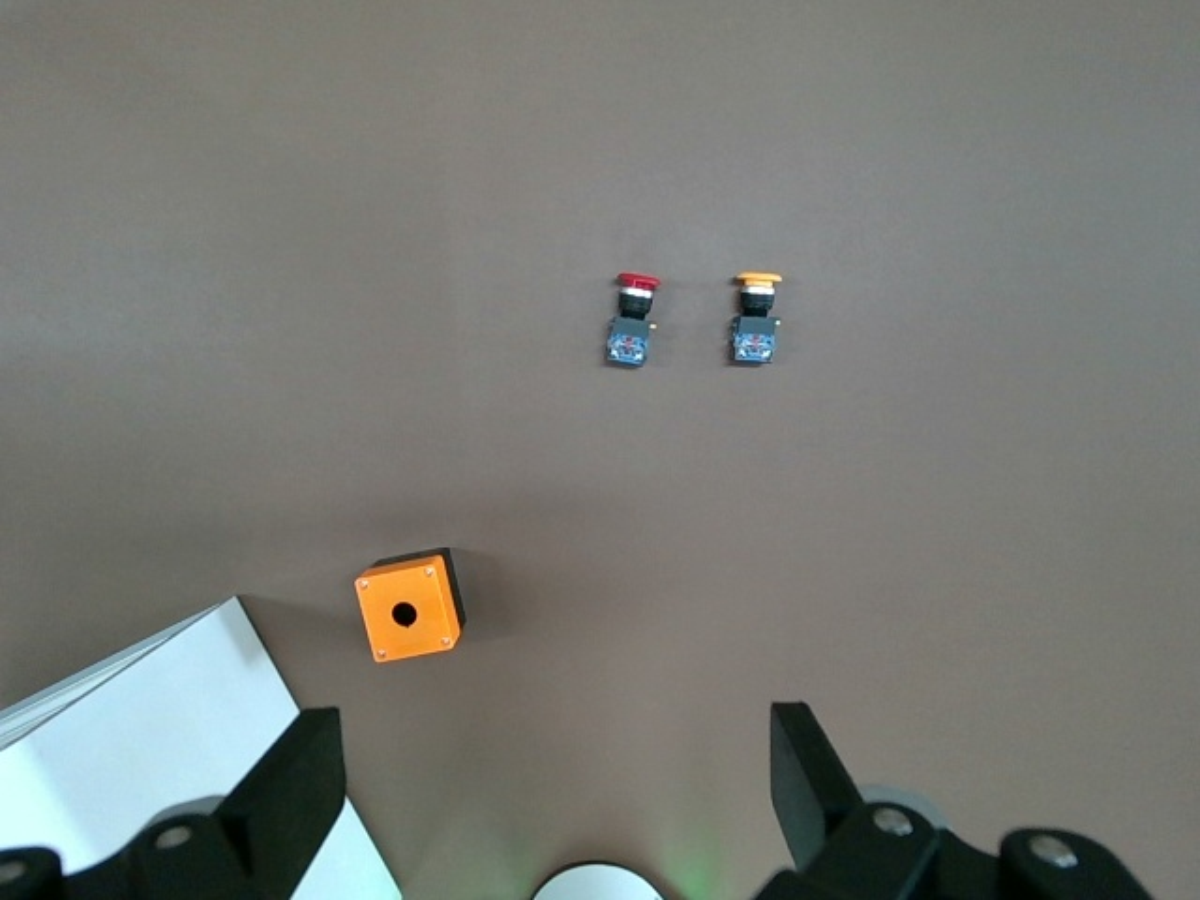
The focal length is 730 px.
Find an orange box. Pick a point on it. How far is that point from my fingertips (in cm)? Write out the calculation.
Where the fingertips would meet: at (556, 717), depth: about 16.4 cm
Orange box: at (409, 600), depth: about 62.5 cm
Forward = object depth - fingertip depth = 62.5 - 16.4 = 46.1 cm
Right of the fingertips: about -15.7 cm
Down from the fingertips: about 6.8 cm
Total distance = sqrt(forward^2 + right^2 + down^2) = sqrt(46.1^2 + (-15.7)^2 + 6.8^2) = 49.2 cm
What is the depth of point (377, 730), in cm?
70.8
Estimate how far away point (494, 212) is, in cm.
64.3
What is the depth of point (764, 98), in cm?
62.9
